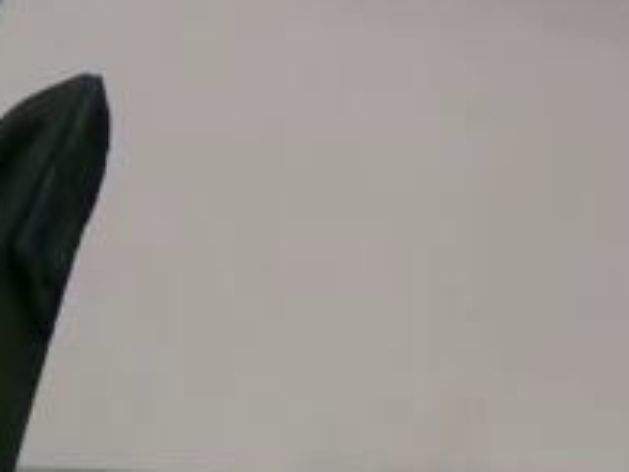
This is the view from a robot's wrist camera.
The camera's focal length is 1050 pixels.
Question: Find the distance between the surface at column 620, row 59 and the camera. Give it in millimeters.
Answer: Roughly 373mm

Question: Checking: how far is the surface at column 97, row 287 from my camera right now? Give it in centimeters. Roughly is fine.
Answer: Roughly 34cm

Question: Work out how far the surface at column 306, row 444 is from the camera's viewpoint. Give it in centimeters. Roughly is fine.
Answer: Roughly 30cm

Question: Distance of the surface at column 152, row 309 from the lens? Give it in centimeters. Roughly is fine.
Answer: Roughly 33cm

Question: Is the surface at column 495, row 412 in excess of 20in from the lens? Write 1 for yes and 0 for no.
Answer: 0

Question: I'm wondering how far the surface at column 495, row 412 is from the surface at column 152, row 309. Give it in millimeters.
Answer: Roughly 109mm

